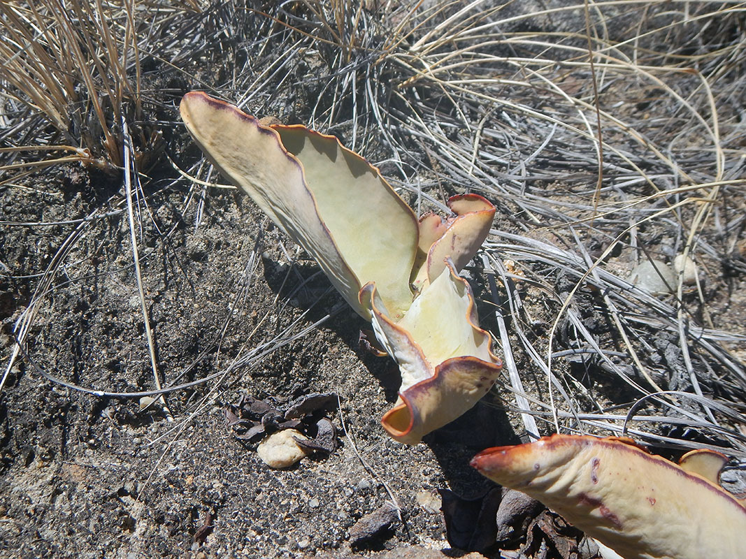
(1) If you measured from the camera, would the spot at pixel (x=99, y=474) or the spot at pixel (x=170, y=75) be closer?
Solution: spot at pixel (x=99, y=474)
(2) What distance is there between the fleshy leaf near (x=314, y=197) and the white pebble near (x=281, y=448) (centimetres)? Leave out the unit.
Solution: 10.2
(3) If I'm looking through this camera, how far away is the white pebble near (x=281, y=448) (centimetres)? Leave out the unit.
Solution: 26.2
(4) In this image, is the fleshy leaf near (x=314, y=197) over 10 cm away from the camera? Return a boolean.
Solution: True
